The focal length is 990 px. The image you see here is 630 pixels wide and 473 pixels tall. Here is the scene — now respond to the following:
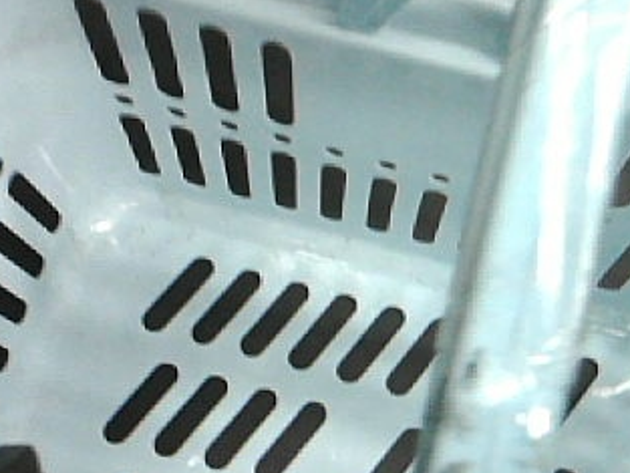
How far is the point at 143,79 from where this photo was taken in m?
0.301

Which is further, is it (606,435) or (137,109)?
(606,435)

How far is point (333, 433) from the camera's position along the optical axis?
0.361 meters

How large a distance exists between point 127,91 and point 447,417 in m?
0.225

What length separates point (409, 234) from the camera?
354 millimetres

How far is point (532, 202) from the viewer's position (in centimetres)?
11.4

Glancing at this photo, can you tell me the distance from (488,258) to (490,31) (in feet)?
0.453

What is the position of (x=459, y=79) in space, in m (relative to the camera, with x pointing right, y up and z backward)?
(0.036, 0.039, -0.251)

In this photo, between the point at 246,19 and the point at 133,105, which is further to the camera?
the point at 133,105

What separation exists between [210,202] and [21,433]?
0.107m

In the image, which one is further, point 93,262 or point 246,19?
point 93,262

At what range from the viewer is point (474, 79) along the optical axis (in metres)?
0.250

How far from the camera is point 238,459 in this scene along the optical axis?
0.359 m

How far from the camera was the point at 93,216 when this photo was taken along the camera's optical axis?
38.5cm

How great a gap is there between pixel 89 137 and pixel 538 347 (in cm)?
25.5

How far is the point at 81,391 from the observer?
0.366 m

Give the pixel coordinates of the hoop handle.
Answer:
(548, 222)

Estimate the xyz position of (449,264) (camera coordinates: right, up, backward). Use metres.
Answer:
(0.049, -0.011, -0.366)
